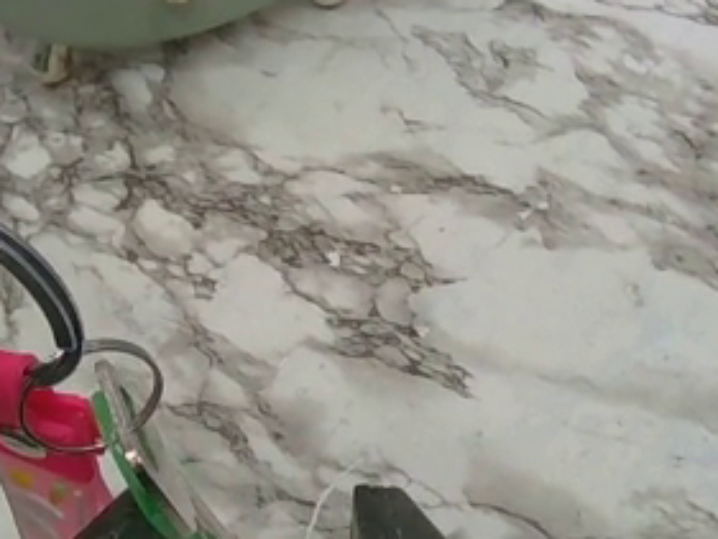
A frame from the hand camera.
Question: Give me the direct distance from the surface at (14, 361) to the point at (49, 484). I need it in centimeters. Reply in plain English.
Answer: The 3D distance between the surface at (14, 361) and the point at (49, 484) comes to 1.8 centimeters.

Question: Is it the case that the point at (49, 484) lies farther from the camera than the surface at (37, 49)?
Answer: no

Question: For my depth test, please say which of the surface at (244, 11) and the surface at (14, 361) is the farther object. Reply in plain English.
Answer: Of the surface at (244, 11) and the surface at (14, 361), the one farther from the camera is the surface at (244, 11).

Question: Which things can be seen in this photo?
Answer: A marble-patterned surface, a metal ring, a dark curved clip, a bright pink item, a green-edged clear item and part of a pale green object are in view.

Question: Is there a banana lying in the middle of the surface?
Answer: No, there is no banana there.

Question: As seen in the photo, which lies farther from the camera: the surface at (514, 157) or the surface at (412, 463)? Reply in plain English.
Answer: In terms of distance to the camera, between the surface at (514, 157) and the surface at (412, 463) the larger belongs to the surface at (514, 157).

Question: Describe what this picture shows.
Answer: It is a close view of a white and grey marble-patterned surface, with a bright pink item and metal ring at the lower left and part of a pale green object at the top left.

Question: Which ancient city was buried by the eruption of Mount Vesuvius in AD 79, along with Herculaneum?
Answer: Pompeii was buried by that eruption.

